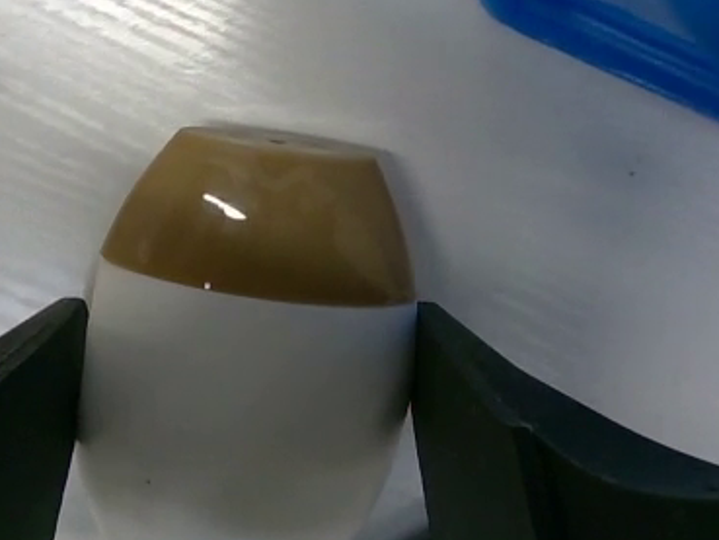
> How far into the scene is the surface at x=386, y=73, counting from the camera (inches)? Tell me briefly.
About 5 inches from the camera.
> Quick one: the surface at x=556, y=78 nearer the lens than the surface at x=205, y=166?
no
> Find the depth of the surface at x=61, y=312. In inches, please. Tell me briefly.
It's roughly 5 inches from the lens.
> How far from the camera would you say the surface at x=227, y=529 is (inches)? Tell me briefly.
The surface at x=227, y=529 sits about 5 inches away.
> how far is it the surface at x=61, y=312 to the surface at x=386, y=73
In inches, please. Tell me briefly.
About 3 inches, straight-line.
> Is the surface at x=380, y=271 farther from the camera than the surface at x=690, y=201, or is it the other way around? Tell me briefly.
It's the surface at x=690, y=201.
